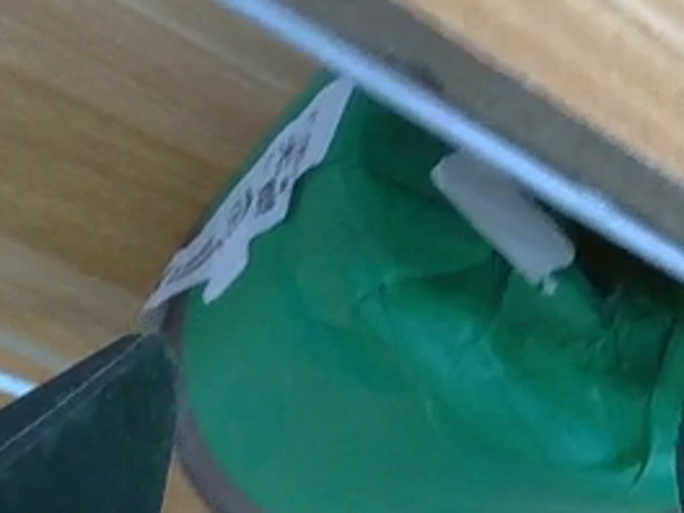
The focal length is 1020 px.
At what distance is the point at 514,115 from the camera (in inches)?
4.35

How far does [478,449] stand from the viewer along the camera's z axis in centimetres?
16.4

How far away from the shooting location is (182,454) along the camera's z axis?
0.793 feet

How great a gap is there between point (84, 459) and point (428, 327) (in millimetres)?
58

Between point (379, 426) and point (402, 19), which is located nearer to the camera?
point (402, 19)

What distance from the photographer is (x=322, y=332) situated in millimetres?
170

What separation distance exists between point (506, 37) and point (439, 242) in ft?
0.188

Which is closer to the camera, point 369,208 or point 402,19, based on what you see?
point 402,19

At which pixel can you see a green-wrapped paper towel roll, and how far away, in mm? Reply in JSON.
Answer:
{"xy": [454, 361], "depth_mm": 157}

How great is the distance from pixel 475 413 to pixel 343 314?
0.086 ft

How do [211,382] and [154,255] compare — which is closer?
[211,382]

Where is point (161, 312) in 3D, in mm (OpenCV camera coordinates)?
(-42, 13, 246)

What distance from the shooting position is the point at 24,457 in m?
0.109

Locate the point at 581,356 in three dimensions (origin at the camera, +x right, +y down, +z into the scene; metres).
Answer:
(0.040, 0.017, 0.166)

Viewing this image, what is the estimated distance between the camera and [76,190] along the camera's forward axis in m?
0.259

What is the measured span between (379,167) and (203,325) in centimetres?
7.2

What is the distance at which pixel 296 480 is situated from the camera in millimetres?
209

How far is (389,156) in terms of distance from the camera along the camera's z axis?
0.539 ft
